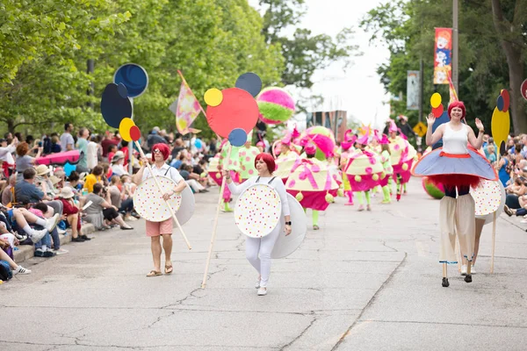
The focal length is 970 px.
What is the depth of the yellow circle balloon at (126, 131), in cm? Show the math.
Edges: (126, 117), (126, 141)
True size ≈ 29.7 cm
Size in the image = 141 - 117 = 24 px
Depth = focal length · true size / size in the image = 970 · 29.7 / 24 = 1200.4 cm
